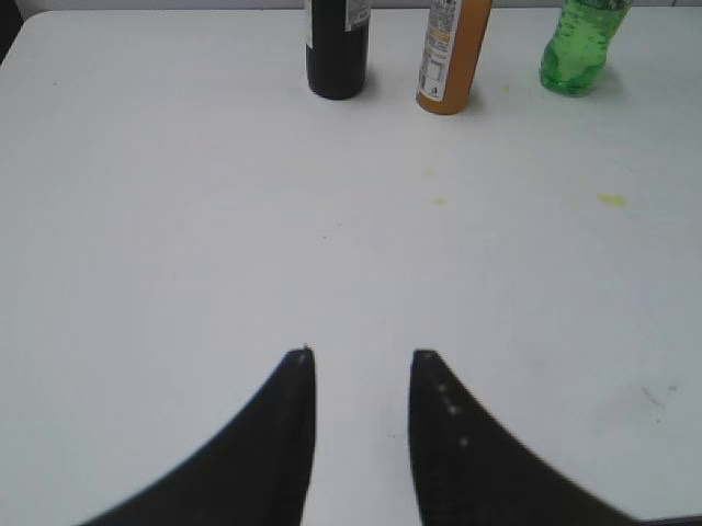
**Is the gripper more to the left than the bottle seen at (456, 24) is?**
yes

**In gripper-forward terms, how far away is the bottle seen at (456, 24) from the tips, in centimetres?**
38.9 cm

